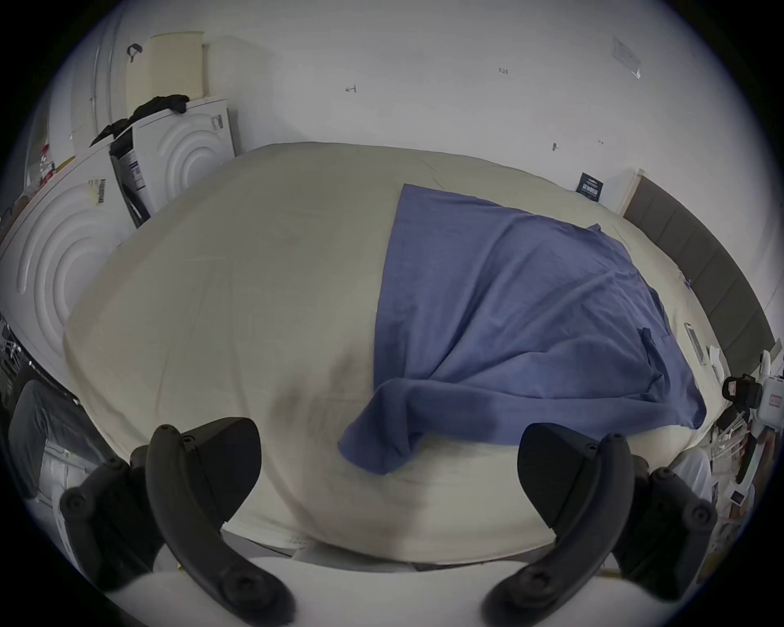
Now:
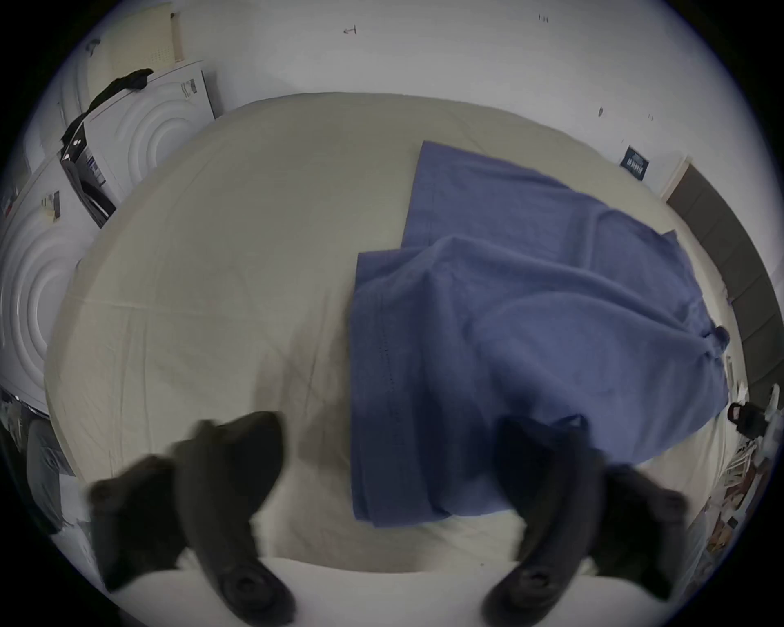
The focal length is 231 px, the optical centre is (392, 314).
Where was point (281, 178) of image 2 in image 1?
[320, 201]
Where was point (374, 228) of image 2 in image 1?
[378, 226]
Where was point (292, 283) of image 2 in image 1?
[339, 245]
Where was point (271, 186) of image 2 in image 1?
[314, 205]
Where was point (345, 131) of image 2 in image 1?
[354, 177]
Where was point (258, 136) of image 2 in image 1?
[290, 174]
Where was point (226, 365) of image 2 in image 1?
[302, 275]
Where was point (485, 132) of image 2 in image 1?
[449, 177]
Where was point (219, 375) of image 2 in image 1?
[298, 279]
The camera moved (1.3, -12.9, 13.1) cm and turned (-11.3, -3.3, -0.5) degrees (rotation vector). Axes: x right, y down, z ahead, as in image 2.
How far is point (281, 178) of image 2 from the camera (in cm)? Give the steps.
Same point in image 1: (320, 201)
Lens distortion: too large to triangulate
Estimated depth ≈ 20.9 cm
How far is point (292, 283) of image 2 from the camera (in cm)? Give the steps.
Same point in image 1: (339, 245)
Lens distortion: small
With the camera's turn undone = (339, 245) rotated by (11.3, 3.3, 0.5) degrees = (350, 192)
Disparity in y = 192 - 283 = -91 px
Pixels from centre = 192 - 314 = -122 px
Depth = (focal length · move down - pixels from centre · move ahead) / disparity = (231 · (-12.9) - (-122) · 13.1) / (-91) = (-2979.9 - (-1598.2)) / (-91) = -1381.7 / (-91) = 15.2 cm
